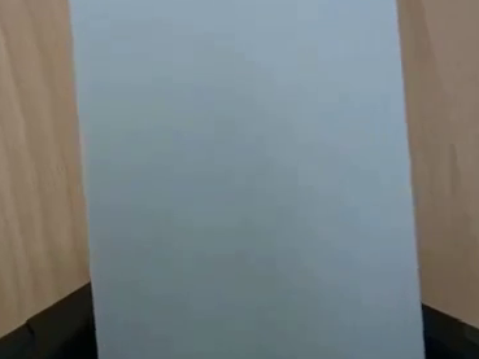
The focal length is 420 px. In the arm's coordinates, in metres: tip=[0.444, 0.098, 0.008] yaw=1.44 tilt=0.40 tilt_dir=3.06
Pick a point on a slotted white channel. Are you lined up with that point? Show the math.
Slotted white channel: pixel (238, 69)
Where the gripper would land: (235, 288)
Offset right in the picture: about -0.002 m
Offset up in the picture: about 0.039 m
Picture right, in the arm's axes = (cos(yaw), sin(yaw)) = (cos(1.44), sin(1.44)) = (0.130, 0.991)
Picture up, in the arm's axes = (-sin(yaw), cos(yaw)) = (-0.991, 0.130)
Move = offset right * picture right + offset up * picture up = -0.002 * (0.130, 0.991) + 0.039 * (-0.991, 0.130) = (-0.039, 0.003) m
Target = tip + move = (0.444, 0.098) + (-0.039, 0.003) = (0.405, 0.101) m
Distance to move = sqrt((-0.039)^2 + 0.003^2) = 0.039 m
Lined up (within 0.02 m)? 0.039 >= 0.02, so no
